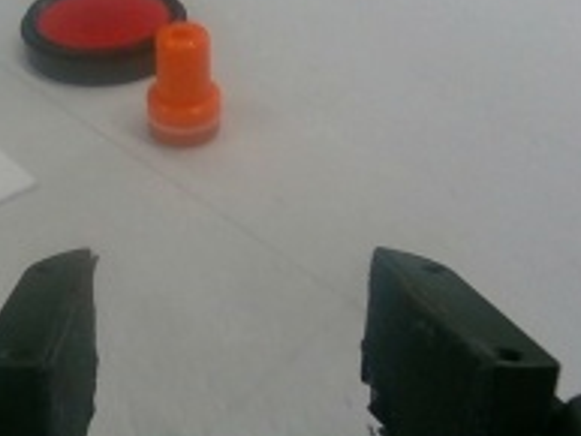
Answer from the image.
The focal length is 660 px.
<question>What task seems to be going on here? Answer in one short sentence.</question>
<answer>A gripper with open jaws seems to be moving near some small objects, perhaps to pick one up.</answer>
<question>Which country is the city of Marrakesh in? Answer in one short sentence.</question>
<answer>Marrakesh is in Morocco.</answer>
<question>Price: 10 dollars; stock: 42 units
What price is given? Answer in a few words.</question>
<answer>10 dollars</answer>
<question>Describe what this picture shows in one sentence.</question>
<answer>Two dark gripper fingers reach over a pale surface that holds a small orange knob-shaped object and a round red item with a black rim.</answer>
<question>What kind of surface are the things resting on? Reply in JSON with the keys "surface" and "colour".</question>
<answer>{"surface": "flat, mostly plain surface with faint lines", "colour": "pale grey or white"}</answer>
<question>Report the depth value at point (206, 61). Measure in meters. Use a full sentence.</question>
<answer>Point (206, 61) has a depth from the camera of 0.218 metres.</answer>
